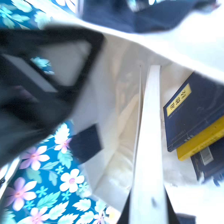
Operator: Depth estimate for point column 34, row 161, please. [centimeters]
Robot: 61.8
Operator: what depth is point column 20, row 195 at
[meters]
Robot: 0.593
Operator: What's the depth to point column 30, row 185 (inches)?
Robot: 23.9
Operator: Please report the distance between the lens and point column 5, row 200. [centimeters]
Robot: 57.7
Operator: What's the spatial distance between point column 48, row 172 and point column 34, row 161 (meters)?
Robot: 0.072
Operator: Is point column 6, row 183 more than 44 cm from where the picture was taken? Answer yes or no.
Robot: yes
